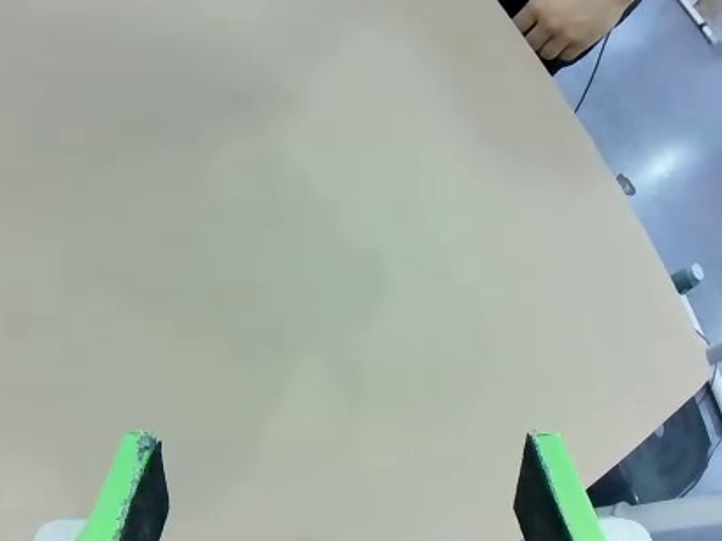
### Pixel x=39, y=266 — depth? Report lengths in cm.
Maybe 30.6 centimeters.

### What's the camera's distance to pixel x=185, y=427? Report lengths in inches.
Pixel x=185, y=427 sits about 11.9 inches away.

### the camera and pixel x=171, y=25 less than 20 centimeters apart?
No.

